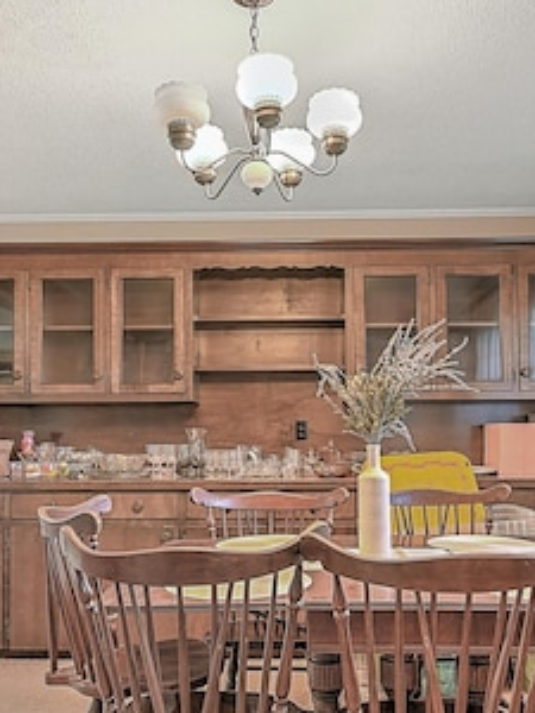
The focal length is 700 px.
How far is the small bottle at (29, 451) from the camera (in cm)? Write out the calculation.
Edges: (25, 430), (30, 477)
True span ≈ 27.9 cm
Apparent span = sqrt((30 - 25)^2 + (477 - 430)^2) = 47 px
Depth = focal length * true span / apparent span = 700 * 27.9 / 47 = 415.5 cm
